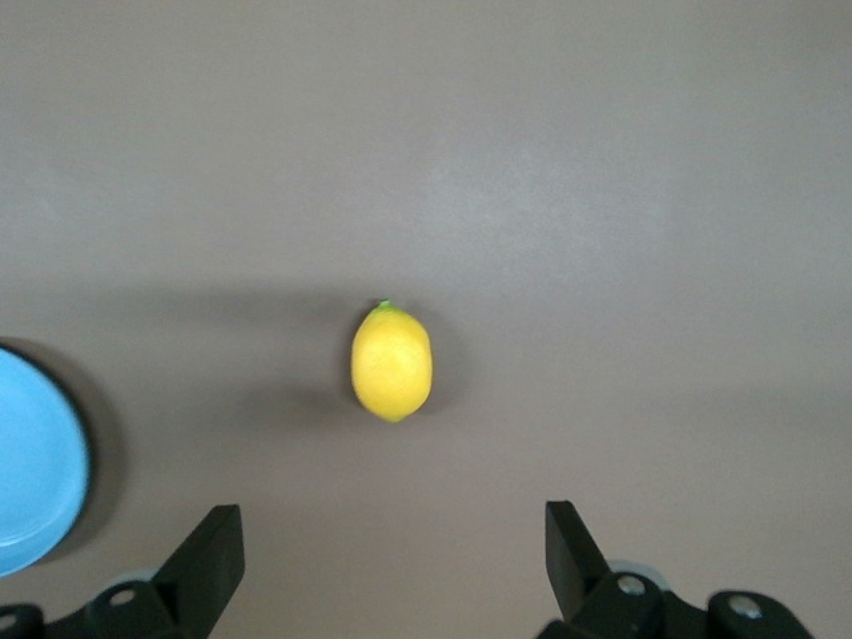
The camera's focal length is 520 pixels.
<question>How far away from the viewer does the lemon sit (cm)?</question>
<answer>That's 36.9 cm.</answer>
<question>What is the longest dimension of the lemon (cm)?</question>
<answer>close to 8.7 cm</answer>
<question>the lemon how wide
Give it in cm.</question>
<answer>Approximately 5.9 cm.</answer>
